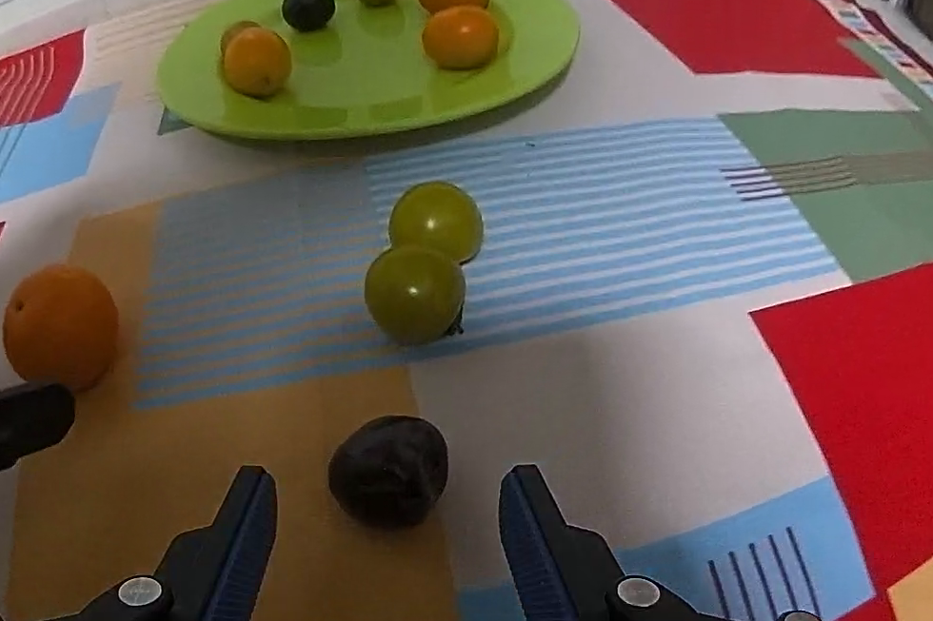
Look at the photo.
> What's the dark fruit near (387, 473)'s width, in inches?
1.1 inches
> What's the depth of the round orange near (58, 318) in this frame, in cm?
15.4 centimetres
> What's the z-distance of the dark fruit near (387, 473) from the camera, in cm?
12.5 centimetres
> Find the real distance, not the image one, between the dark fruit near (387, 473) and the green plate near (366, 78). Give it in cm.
20.6 centimetres
